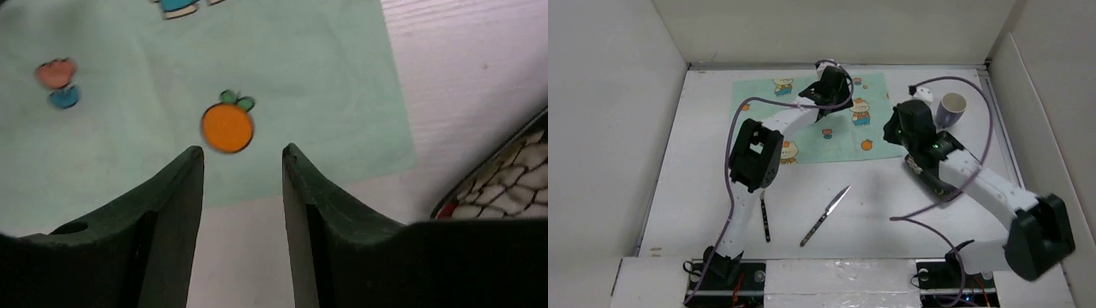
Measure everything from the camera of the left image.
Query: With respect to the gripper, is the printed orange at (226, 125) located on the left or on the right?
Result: Should be left.
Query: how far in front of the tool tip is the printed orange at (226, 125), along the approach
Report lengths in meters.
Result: About 0.071 meters.
